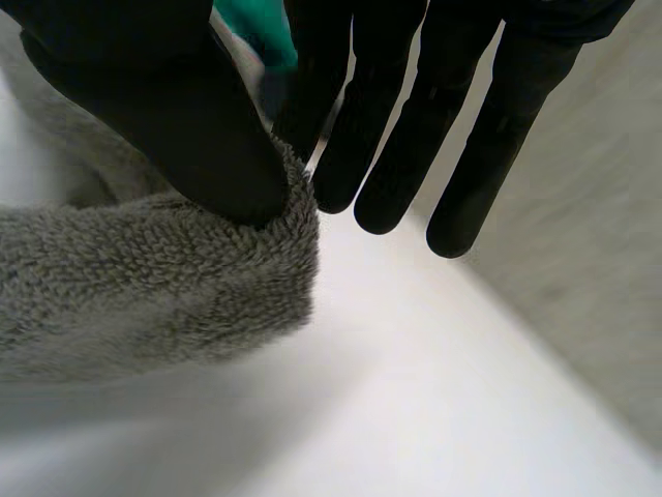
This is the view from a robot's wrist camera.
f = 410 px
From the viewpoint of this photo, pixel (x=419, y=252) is 0.613 m away.
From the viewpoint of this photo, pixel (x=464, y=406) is 0.367 m away.
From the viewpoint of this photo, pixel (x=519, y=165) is 0.634 m away.
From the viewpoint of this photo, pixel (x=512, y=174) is 0.641 m away.
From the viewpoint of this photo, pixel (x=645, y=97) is 0.542 m away.
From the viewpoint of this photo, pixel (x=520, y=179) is 0.635 m away.
